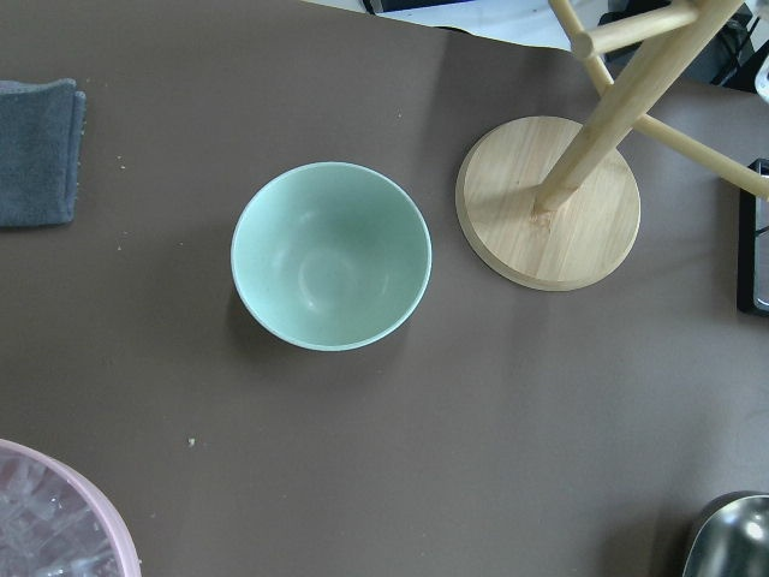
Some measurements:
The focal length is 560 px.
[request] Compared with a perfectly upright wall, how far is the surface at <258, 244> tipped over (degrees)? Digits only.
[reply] 28
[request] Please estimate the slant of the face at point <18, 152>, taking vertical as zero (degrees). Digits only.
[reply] 83
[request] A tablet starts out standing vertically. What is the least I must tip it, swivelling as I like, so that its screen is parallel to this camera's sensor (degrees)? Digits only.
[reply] 74
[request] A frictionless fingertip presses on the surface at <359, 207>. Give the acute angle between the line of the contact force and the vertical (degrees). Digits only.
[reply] 56
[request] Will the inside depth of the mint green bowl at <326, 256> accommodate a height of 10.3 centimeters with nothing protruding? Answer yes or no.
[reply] no
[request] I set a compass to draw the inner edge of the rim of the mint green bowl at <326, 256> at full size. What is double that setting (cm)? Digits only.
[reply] 12.4
